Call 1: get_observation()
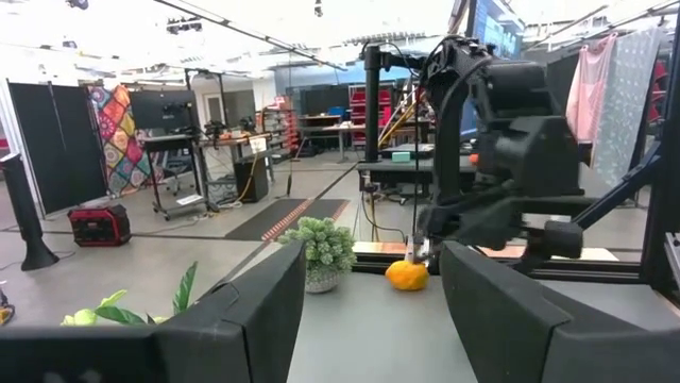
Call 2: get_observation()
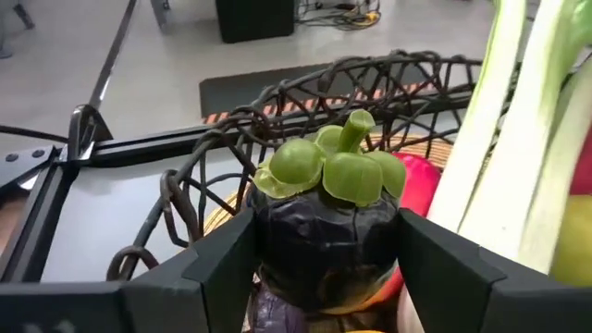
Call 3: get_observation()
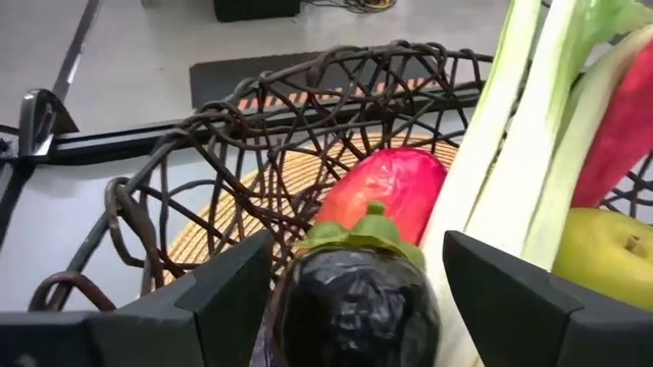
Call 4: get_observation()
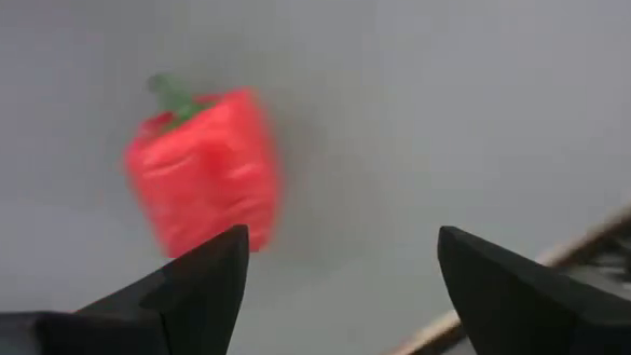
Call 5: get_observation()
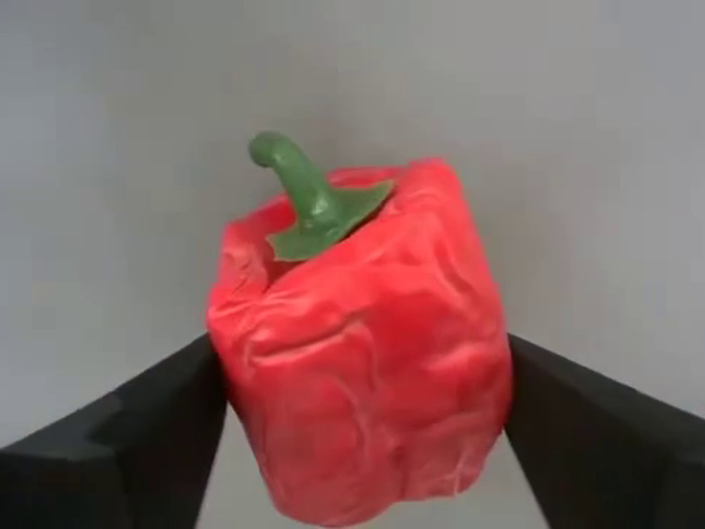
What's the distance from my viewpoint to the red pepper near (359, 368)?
0.08 meters
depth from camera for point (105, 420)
0.06 meters
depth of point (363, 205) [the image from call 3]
0.17 meters
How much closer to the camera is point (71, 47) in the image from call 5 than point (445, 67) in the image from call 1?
0.44 meters
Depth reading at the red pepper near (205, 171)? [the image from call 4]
0.14 meters
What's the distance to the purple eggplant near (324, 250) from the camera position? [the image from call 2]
0.09 meters
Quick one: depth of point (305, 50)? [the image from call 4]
0.19 meters
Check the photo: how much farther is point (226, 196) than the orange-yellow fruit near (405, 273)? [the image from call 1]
3.70 meters
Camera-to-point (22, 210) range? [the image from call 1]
2.75 meters
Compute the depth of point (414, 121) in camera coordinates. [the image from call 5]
0.13 meters
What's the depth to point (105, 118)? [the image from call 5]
0.12 meters
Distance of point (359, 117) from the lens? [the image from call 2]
0.09 meters
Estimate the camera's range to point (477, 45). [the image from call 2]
2.26 meters
